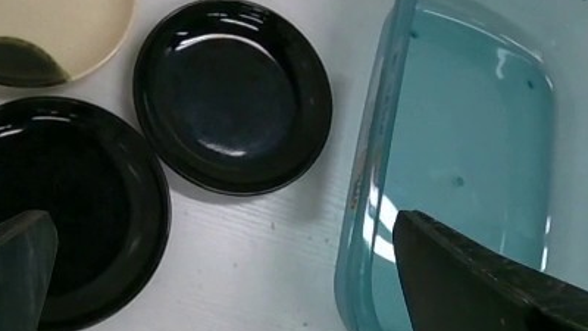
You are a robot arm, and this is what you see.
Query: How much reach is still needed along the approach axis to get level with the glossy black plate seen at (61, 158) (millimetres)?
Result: ~155 mm.
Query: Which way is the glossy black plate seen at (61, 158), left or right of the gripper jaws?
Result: Left.
